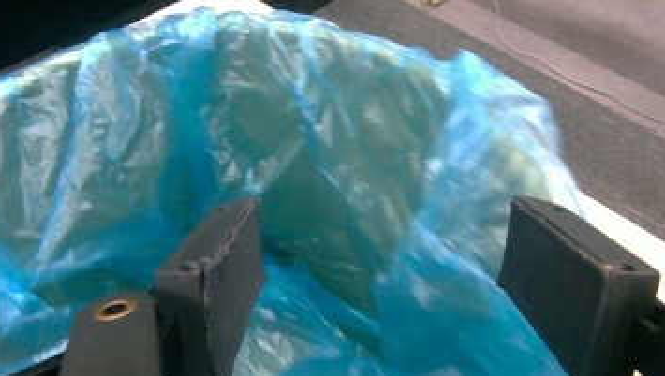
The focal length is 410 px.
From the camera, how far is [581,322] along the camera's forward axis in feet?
0.231

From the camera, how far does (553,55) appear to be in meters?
1.490

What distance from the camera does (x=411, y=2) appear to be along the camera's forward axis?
1625mm

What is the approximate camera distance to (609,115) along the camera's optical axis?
1331 mm

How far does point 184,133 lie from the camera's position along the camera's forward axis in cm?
18.5

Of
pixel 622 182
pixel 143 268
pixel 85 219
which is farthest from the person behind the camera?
pixel 622 182

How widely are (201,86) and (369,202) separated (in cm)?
9.1

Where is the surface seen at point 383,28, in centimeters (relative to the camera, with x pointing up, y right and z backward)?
(60.0, 19.1, -153.3)

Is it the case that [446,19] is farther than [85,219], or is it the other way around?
[446,19]

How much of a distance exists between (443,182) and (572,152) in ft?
4.284

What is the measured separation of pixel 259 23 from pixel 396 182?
0.090m

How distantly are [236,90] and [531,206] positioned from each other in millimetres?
137

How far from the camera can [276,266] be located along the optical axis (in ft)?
0.829

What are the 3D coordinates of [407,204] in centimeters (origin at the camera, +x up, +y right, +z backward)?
(-0.7, 3.3, -17.9)

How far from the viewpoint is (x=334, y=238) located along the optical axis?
21.1cm

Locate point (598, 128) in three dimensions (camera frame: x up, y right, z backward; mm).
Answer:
(196, 868, -1294)

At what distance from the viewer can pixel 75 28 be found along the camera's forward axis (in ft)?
4.005

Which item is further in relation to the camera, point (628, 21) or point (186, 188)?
point (628, 21)

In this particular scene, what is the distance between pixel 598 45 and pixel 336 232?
5.815 feet

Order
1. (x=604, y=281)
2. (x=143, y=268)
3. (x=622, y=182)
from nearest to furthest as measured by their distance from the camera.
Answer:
(x=604, y=281)
(x=143, y=268)
(x=622, y=182)

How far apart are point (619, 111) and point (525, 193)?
1.544m

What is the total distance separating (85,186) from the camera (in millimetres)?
159

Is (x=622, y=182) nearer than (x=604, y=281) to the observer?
No
